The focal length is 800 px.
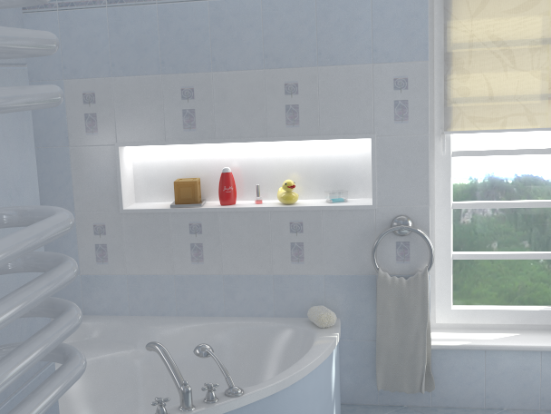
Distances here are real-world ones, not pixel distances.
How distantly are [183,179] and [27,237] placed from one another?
3.54 metres

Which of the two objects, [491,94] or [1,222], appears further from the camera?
[491,94]

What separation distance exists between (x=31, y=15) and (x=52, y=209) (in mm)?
3565

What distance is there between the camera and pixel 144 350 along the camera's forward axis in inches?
153

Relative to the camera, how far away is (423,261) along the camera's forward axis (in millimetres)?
3864

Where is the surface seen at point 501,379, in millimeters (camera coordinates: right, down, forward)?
(1082, 825, 3907)

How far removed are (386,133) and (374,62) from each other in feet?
1.08

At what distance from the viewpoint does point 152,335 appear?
12.8ft

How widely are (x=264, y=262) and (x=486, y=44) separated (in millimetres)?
1470

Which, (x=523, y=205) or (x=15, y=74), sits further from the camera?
(x=523, y=205)

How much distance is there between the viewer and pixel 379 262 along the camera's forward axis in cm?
390

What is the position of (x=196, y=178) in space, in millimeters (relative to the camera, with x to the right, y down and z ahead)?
(-407, -146, 4102)

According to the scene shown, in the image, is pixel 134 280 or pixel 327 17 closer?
pixel 327 17

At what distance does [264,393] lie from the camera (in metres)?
3.11

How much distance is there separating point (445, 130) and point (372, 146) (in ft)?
1.26

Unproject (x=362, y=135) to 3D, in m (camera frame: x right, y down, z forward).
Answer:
(0.41, -0.33, 3.80)

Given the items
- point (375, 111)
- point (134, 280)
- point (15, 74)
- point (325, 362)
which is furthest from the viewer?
point (134, 280)

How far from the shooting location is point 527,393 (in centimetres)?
390

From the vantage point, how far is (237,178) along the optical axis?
4.12 meters

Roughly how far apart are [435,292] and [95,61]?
6.70 ft

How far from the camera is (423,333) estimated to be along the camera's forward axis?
3.84m

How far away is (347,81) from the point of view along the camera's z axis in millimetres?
3773

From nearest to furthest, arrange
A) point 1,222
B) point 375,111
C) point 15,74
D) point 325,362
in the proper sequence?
point 1,222
point 15,74
point 325,362
point 375,111
